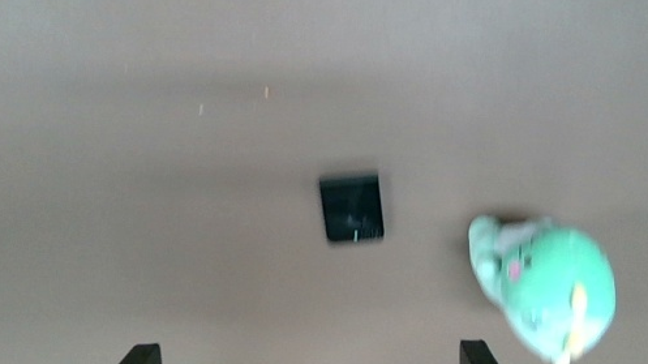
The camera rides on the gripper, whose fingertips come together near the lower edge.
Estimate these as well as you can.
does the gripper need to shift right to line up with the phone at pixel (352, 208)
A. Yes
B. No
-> A
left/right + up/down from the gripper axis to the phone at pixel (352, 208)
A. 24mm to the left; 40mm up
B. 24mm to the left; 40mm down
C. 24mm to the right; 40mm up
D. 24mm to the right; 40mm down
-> D
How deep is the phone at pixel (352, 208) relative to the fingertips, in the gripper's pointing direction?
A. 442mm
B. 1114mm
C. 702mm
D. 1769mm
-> A
